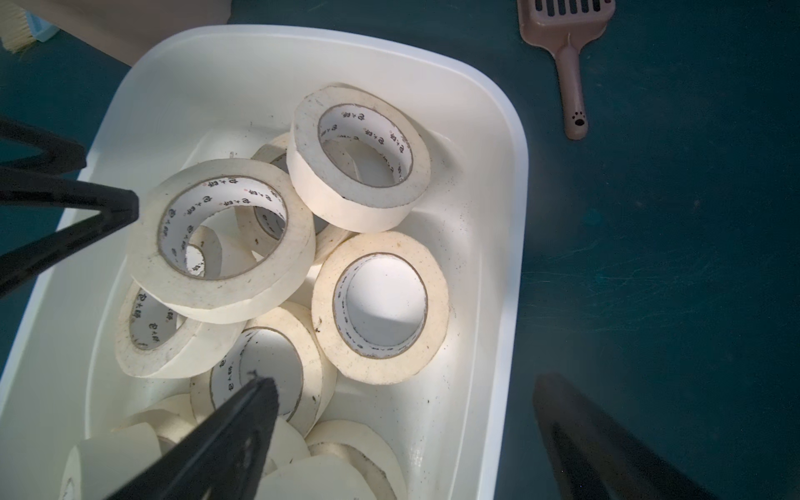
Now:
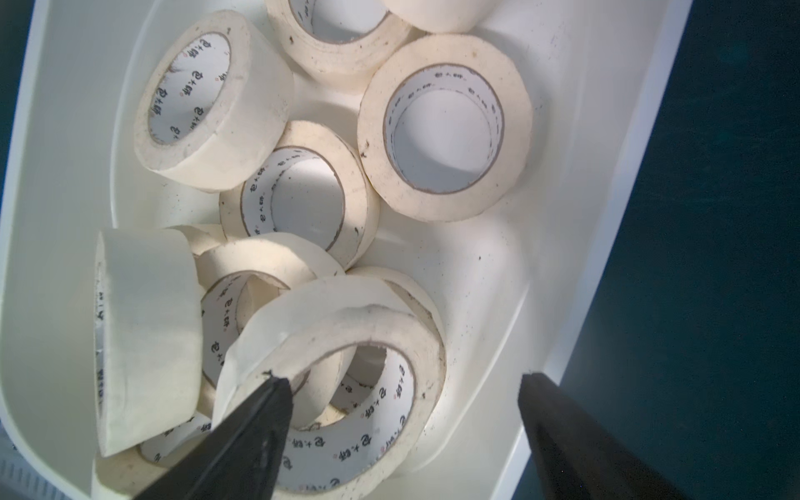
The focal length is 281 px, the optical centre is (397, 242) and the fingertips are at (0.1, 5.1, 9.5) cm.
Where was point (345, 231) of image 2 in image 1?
[304, 400]
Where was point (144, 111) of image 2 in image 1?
[125, 318]
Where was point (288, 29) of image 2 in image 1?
[253, 232]
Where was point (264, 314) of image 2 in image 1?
out of view
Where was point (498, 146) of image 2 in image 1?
[425, 314]
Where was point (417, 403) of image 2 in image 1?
out of view
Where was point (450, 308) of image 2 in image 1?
[408, 454]
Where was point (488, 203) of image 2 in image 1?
[423, 364]
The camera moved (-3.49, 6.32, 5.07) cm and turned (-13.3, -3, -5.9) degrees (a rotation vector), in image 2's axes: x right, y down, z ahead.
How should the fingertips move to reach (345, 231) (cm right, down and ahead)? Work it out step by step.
Same point in image 1: (304, 400)
Lens distortion: small, but non-square pixels can throw off triangulation
Estimated depth ≈ 20.4 cm
Right of the camera = (x - centre x) · depth / focal length = (345 - 397) · 20.4 / 281 = -3.8 cm
Down from the camera = (y - centre y) · depth / focal length = (231 - 242) · 20.4 / 281 = -0.8 cm
Offset = (right, down, depth) - fingertips = (-3.8, -0.8, 20.4) - (0.1, 5.1, 9.5) = (-3.9, -5.9, 10.9) cm
Would closing now pinch that exact spot? no
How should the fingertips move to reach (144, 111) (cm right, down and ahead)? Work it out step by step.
Same point in image 1: (125, 318)
Lens distortion: small, but non-square pixels can throw off triangulation
Estimated depth ≈ 19.6 cm
Right of the camera ≈ -17.8 cm
Down from the camera ≈ -8.6 cm
Offset = (right, down, depth) - fingertips = (-17.8, -8.6, 19.6) - (0.1, 5.1, 9.5) = (-17.9, -13.7, 10.1) cm
Would closing now pinch that exact spot? no
